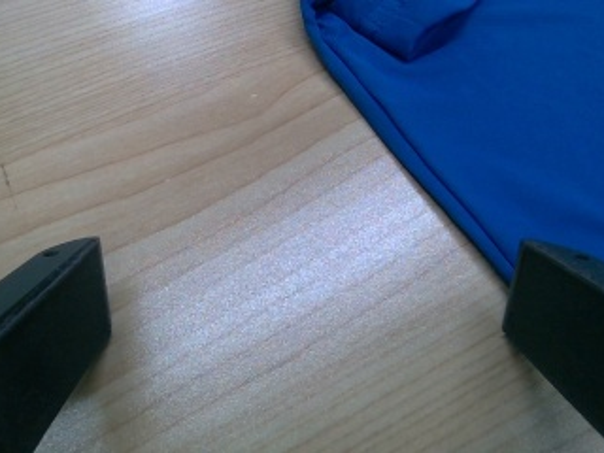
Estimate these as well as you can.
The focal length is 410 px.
### The spot at [538, 350] is less than 6 cm from camera, true?
no

### Work out which of the spot at [51, 304] and the spot at [99, 151] is closer to the camera. Answer in a sentence.
Between the spot at [51, 304] and the spot at [99, 151], the one that comes first in depth is the spot at [51, 304].

### Which is further off, the spot at [457, 246] or the bright blue fabric T-shirt at [550, 123]? Answer in a sentence.
In terms of distance to the camera, between the spot at [457, 246] and the bright blue fabric T-shirt at [550, 123] the larger belongs to the bright blue fabric T-shirt at [550, 123].

